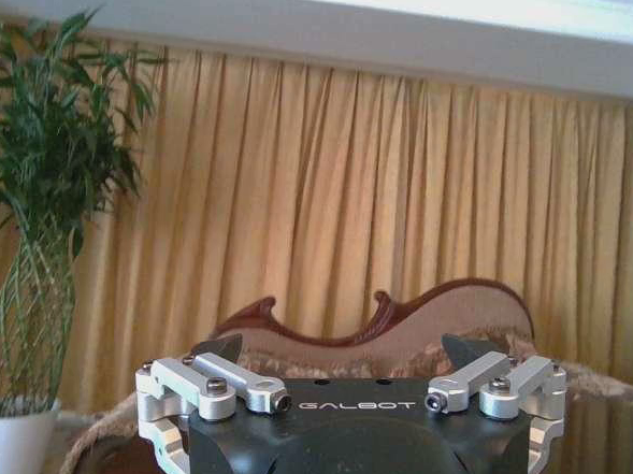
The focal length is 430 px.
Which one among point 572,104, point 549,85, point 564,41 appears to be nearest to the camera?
point 564,41

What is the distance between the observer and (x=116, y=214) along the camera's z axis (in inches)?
100.51

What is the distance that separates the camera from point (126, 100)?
8.522ft

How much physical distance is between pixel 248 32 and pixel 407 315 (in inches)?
67.65

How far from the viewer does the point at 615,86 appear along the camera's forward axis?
2.441m

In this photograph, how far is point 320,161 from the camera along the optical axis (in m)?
2.691

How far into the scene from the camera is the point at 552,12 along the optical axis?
6.493 ft

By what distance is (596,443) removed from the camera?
2639mm

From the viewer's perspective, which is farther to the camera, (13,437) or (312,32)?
(312,32)

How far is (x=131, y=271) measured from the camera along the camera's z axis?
2509 mm

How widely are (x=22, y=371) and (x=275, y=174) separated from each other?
5.408 ft

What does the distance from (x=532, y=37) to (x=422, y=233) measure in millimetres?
1215

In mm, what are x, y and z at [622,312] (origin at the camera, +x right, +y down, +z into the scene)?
(2036, 500, 2758)

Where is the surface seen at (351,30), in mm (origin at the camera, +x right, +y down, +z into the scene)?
(181, -1047, 2156)

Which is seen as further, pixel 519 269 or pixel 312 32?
pixel 519 269

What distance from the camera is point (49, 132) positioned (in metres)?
1.784

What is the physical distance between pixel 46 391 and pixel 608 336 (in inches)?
127.64

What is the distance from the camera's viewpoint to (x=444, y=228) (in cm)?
273.9

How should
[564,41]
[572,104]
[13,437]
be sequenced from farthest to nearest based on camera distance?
1. [572,104]
2. [564,41]
3. [13,437]

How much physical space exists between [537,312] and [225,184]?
216.6 centimetres

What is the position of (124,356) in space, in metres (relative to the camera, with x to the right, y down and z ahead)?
(-1.117, 0.694, 2.454)

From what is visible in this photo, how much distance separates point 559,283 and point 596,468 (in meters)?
1.189
